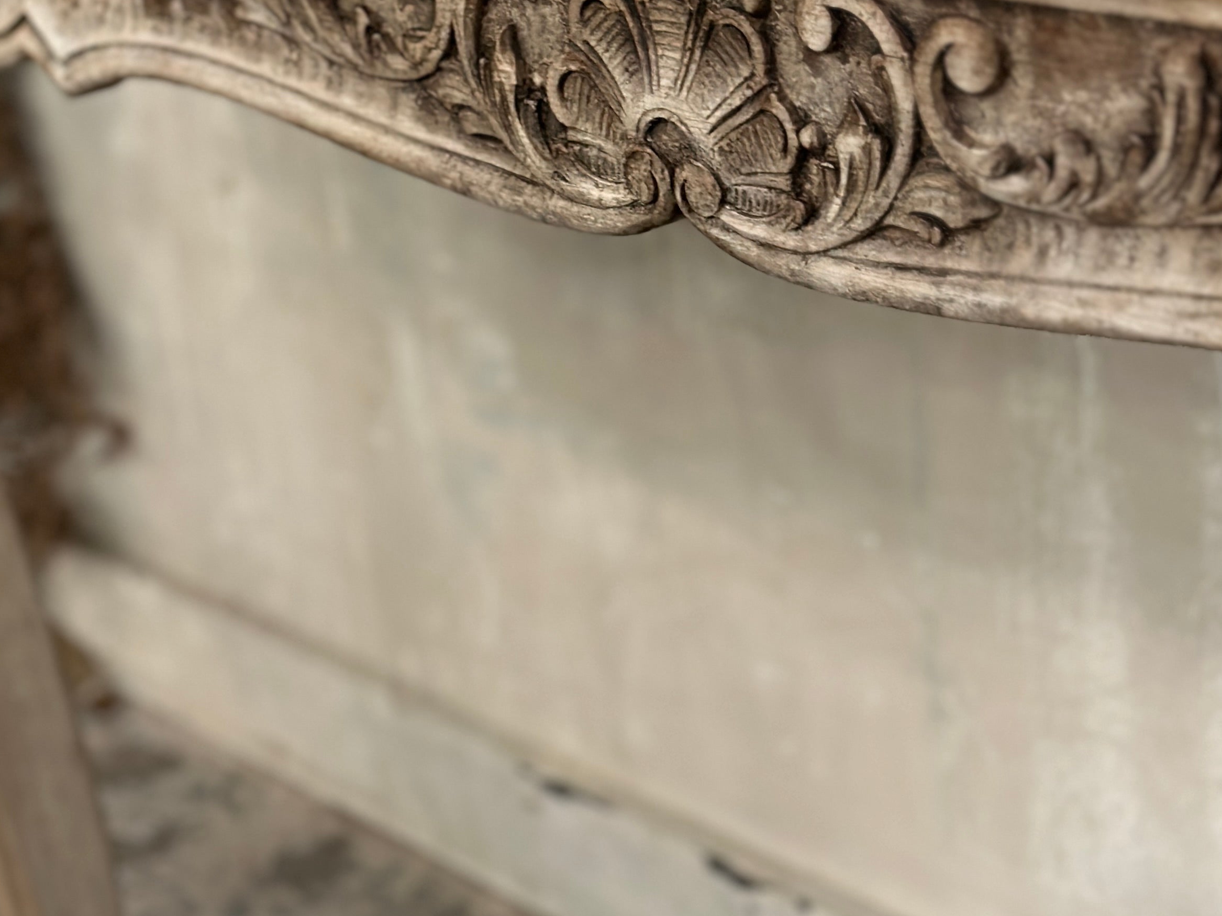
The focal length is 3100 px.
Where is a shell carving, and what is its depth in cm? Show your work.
Position in the image: (676, 102)
Edge pixels: (570, 1), (800, 221)
Size in pixels = √((800 - 570)² + (221 - 1)²) = 318 px
True size ≈ 11.1 cm
Depth = focal length · true size / size in pixels = 3100 · 11.1 / 318 = 108.2 cm
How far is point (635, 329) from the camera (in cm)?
187.0
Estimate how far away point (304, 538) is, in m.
2.28
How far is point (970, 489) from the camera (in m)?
1.69
